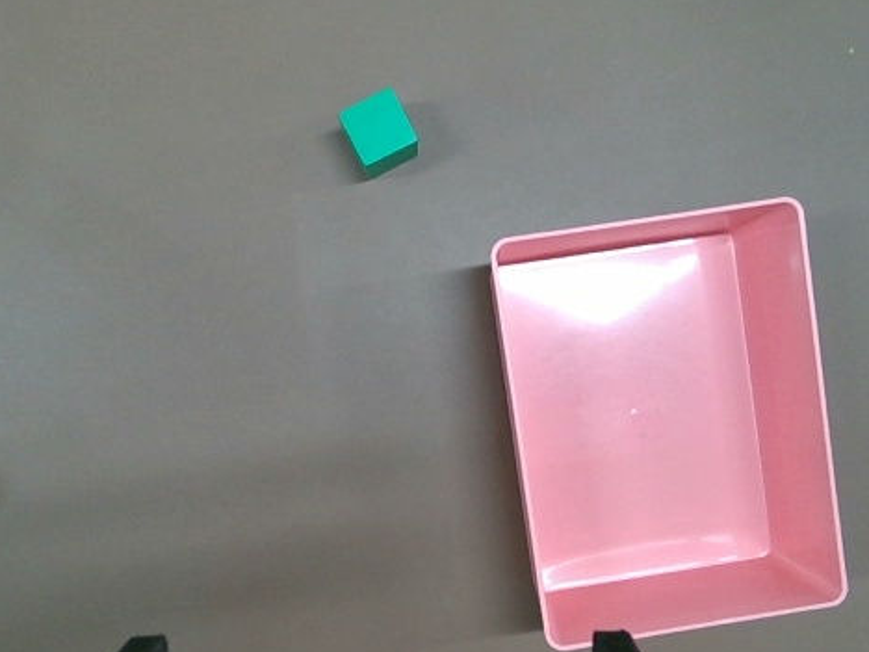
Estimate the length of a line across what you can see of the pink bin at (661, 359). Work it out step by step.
Actual span ~ 25.2 cm
Opposite edges: (517, 447), (824, 402)
Span in the image = sqrt((824 - 517)**2 + (447 - 402)**2) = 310 px
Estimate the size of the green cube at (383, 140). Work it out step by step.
Actual span ~ 5.7 cm
Opposite edges: (364, 100), (396, 165)
Span in the image = sqrt((396 - 364)**2 + (165 - 100)**2) = 72 px
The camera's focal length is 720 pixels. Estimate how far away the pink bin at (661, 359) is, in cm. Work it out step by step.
Distance = focal length * actual span / span in the image = 720 * 25.2 / 310 = 58.5 cm
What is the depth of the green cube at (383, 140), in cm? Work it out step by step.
Distance = focal length * actual span / span in the image = 720 * 5.7 / 72 = 57.0 cm
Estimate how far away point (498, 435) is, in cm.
64.7
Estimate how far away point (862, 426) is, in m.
0.652
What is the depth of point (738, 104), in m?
0.632
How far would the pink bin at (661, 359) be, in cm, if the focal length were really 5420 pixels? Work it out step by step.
Distance = focal length * actual span / span in the image = 5420 * 25.2 / 310 = 440.6 cm
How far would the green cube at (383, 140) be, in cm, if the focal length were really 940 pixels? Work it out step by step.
Distance = focal length * actual span / span in the image = 940 * 5.7 / 72 = 74.4 cm
